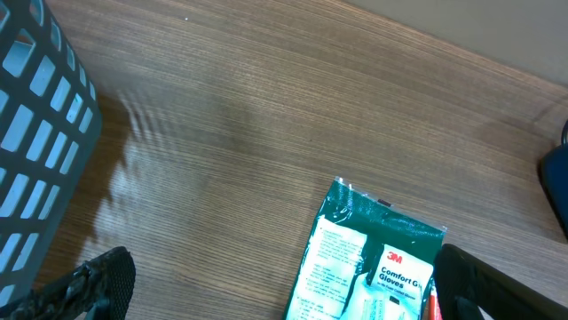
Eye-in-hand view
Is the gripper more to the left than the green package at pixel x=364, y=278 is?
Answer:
Yes.
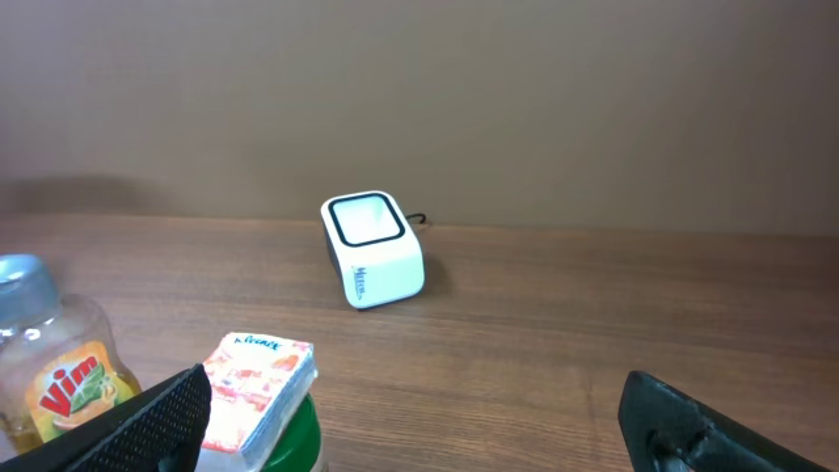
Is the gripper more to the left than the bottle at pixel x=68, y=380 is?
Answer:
No.
